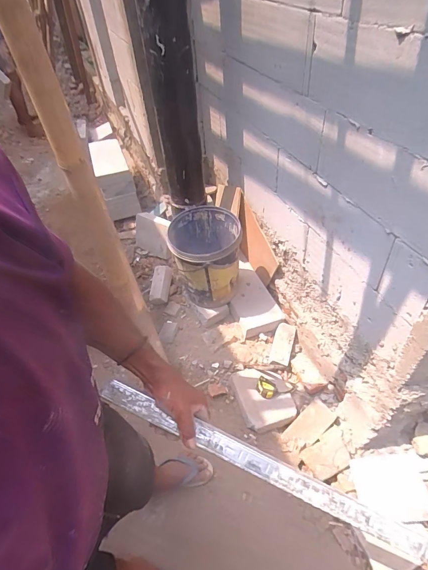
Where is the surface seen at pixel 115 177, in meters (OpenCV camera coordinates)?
(-0.566, -0.616, 2.014)

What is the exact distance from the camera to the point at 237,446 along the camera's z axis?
1.850 ft

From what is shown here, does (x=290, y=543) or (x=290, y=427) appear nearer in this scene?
(x=290, y=543)

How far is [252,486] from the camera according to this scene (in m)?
1.237

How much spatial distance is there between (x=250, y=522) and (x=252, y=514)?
2.4cm

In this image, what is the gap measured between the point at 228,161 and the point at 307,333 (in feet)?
3.015

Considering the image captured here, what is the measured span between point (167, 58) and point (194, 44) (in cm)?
35.3

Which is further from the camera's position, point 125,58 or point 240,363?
point 125,58

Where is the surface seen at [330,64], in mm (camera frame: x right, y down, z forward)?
(297, -562, 890)

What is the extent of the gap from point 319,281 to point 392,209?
1.597 ft

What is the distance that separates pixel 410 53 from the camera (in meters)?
0.660

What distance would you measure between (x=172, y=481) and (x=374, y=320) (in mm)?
847

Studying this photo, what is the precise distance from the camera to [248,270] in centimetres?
177.7

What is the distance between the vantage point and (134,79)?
1752 mm

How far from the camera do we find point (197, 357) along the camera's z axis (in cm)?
157.8

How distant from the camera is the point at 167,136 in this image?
153.8cm

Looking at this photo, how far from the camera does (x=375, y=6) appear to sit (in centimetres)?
72.6

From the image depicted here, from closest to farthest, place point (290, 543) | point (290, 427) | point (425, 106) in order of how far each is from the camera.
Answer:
point (425, 106) < point (290, 543) < point (290, 427)

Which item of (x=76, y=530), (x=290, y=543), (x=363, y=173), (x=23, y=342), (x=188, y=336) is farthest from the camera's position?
(x=188, y=336)

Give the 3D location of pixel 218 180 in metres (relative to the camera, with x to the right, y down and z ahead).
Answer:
(0.024, -0.585, 1.962)

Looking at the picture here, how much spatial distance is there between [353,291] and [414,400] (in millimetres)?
367

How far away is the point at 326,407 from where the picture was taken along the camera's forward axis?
53.29 inches

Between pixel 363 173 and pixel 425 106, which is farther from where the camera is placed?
pixel 363 173
